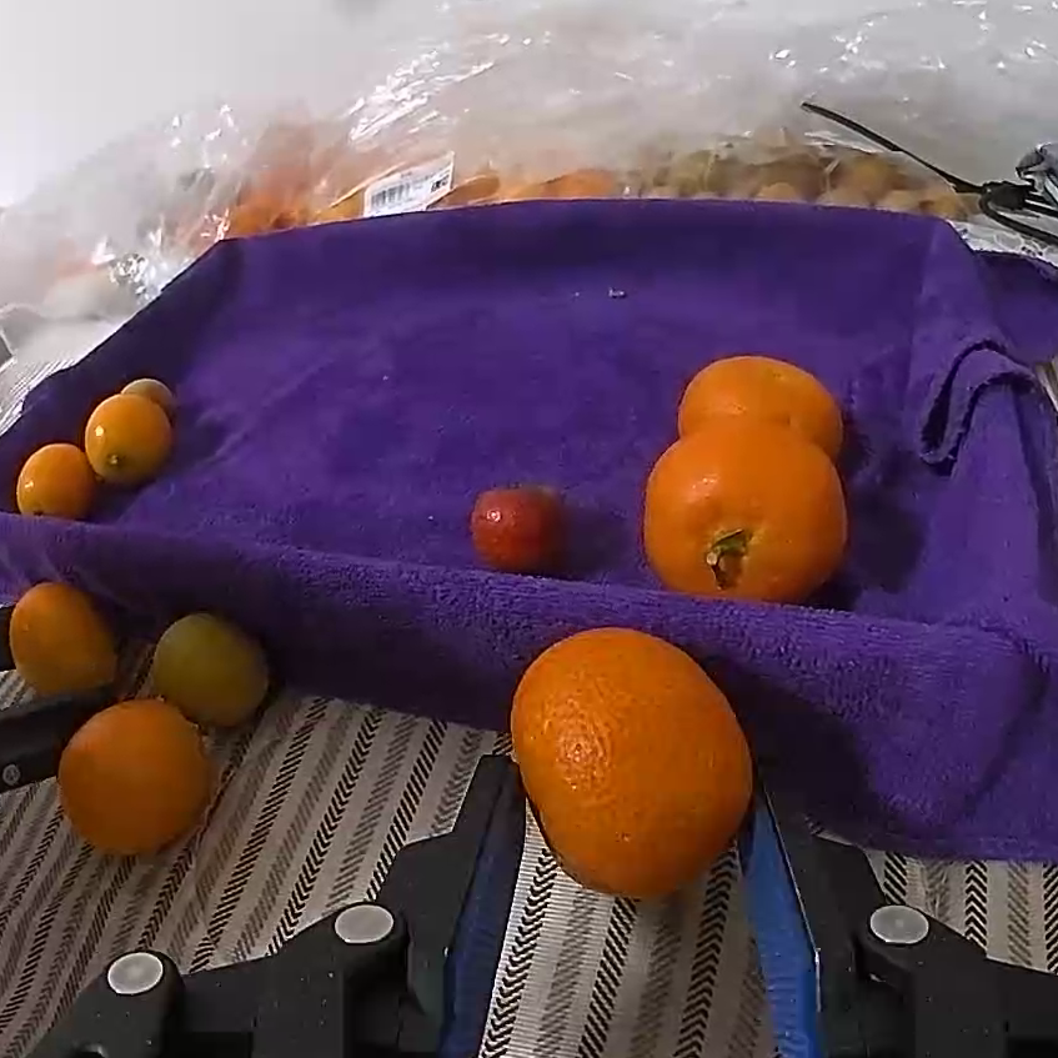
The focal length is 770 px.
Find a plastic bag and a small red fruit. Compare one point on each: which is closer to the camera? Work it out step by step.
Plastic bag: at (618, 63), depth ≈ 31.8 cm
Small red fruit: at (515, 525), depth ≈ 16.8 cm
Depths: 16.8 < 31.8
Closer: small red fruit
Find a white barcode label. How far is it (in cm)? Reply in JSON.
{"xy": [417, 186], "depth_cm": 35.0}
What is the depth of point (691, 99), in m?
0.307
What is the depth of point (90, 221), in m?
0.361
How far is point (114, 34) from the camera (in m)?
0.360
